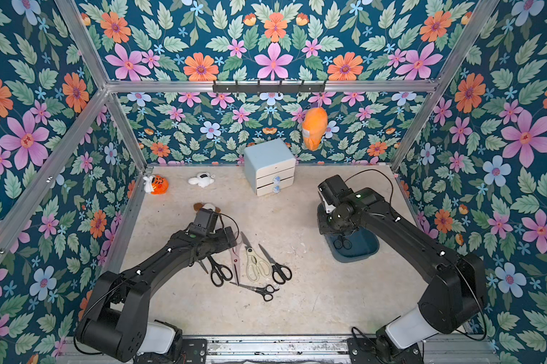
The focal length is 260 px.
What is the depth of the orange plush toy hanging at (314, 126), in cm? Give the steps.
Actual size ~ 14.8 cm
Endpoints: (305, 144), (322, 109)
Apparent size = sqrt((322 - 305)**2 + (144 - 109)**2) = 39 px
Depth = focal length * actual size / apparent size = 260 * 14.8 / 39 = 98.7 cm
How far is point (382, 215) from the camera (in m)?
0.552
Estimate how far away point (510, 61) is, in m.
0.705
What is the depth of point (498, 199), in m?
0.746
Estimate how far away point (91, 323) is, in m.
0.442
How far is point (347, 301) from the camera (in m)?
0.850
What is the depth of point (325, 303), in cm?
84.7
